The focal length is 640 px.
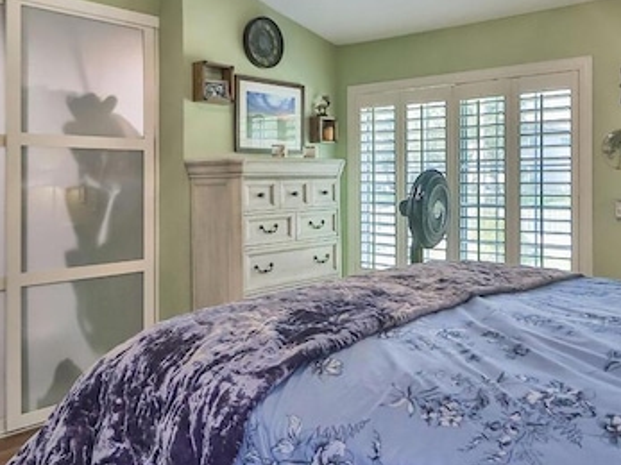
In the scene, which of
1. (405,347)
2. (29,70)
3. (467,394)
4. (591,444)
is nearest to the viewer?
(591,444)

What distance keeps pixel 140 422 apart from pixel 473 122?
3.15m

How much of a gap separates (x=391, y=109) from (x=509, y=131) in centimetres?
90

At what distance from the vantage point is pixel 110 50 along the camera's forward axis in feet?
11.7

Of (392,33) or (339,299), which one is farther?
(392,33)

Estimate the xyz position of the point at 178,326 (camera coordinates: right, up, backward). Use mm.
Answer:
(-329, -234, -1601)

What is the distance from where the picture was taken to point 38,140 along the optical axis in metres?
3.26

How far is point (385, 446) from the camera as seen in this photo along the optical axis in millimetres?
1054

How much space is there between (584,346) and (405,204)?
6.72 feet

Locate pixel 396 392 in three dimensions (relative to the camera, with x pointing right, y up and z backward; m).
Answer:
(0.16, -0.29, -1.17)

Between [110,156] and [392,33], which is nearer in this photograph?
[110,156]

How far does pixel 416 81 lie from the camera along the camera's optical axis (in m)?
4.29

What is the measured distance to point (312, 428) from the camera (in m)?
1.14

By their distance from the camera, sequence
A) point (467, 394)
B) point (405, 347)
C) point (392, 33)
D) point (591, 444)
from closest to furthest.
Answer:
point (591, 444) → point (467, 394) → point (405, 347) → point (392, 33)

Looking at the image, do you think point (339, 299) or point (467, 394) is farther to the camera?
point (339, 299)

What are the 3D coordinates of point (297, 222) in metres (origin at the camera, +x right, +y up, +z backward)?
(-0.07, 0.06, -3.89)

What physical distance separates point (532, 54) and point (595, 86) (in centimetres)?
43

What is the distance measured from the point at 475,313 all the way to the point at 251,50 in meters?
2.74

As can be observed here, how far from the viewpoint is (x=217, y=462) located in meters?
1.19

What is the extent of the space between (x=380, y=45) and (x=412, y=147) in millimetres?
801

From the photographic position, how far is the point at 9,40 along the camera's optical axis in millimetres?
3114

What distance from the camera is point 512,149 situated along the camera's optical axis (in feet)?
12.6

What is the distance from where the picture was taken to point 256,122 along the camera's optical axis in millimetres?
4069
